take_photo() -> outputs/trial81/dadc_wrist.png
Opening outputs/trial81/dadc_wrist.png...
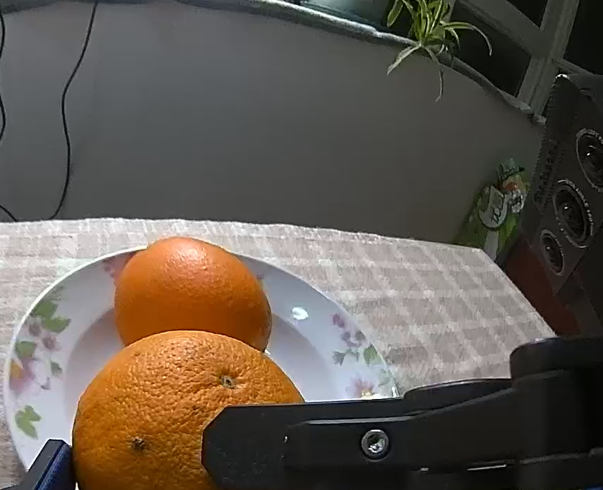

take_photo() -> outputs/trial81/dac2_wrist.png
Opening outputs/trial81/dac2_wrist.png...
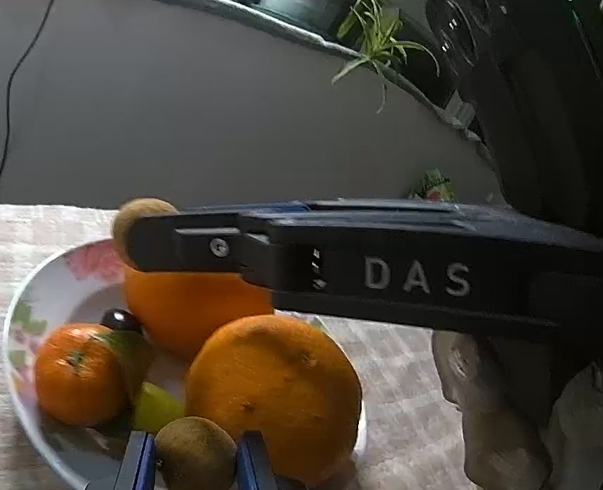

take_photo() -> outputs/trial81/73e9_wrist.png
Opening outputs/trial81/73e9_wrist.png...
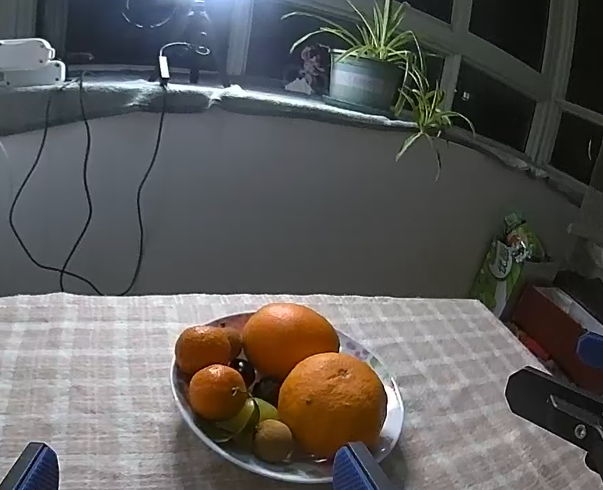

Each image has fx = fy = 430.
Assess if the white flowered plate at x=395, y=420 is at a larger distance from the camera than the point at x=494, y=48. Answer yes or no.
no
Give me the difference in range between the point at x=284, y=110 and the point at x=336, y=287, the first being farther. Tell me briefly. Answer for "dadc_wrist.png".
About 300 millimetres further away.
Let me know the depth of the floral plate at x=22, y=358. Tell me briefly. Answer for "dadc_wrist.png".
141 millimetres or so.
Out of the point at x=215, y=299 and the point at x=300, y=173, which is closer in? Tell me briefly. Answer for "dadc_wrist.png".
The point at x=215, y=299, I think.
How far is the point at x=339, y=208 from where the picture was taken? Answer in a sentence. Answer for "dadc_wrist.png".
It's about 780 millimetres away.
